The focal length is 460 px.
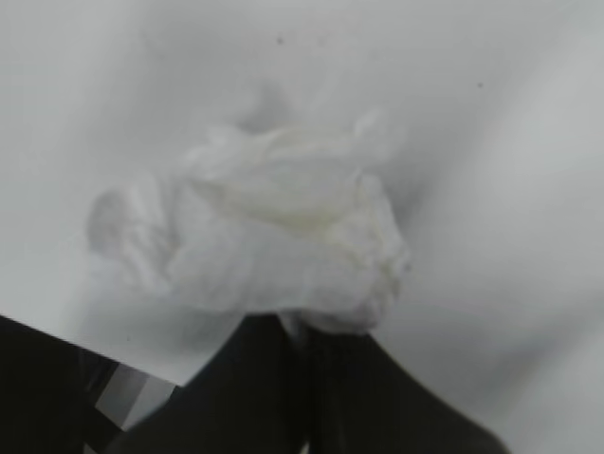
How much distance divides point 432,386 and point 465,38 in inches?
3.89

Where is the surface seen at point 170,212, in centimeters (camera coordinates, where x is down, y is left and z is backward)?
(-0.3, 3.0, -10.6)

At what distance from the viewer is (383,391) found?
0.228ft

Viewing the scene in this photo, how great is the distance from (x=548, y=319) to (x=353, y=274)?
63 mm

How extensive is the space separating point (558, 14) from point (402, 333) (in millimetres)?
85

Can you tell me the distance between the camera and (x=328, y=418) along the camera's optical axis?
0.063 m

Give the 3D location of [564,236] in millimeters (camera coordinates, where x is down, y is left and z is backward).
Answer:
(2, -65, -115)

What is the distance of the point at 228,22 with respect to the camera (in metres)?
0.089

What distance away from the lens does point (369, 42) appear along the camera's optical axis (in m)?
0.091

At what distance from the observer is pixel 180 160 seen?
0.340 ft

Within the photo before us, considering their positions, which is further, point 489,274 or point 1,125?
point 489,274

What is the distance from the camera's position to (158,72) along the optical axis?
94 millimetres

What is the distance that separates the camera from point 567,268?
0.394 feet

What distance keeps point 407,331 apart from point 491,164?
5.2 centimetres

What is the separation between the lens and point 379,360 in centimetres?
7.9

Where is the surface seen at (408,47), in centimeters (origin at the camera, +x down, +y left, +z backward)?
(-3.6, -2.1, -9.2)

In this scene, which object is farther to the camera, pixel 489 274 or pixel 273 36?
pixel 489 274

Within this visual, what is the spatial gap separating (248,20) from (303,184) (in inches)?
1.39

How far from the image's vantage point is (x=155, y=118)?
0.099 metres

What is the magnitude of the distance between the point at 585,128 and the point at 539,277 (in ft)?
0.132
